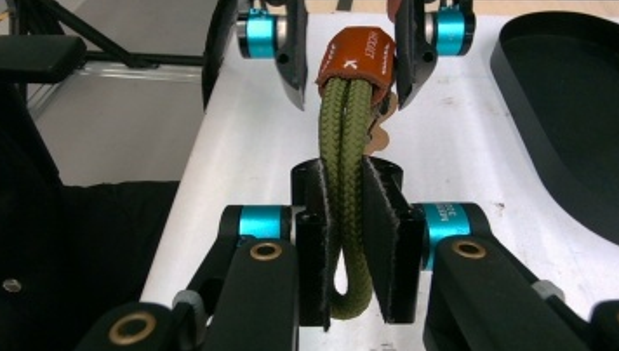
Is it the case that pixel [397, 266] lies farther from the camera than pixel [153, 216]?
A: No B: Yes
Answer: A
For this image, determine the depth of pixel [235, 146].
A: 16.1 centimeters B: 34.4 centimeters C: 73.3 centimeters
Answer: B
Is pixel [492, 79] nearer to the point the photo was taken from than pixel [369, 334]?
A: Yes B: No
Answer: B
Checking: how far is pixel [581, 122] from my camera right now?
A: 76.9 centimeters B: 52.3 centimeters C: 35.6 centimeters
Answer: C
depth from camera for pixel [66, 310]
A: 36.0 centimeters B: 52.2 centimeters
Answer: A
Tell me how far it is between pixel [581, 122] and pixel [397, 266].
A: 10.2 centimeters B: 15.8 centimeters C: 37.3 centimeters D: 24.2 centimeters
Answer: C
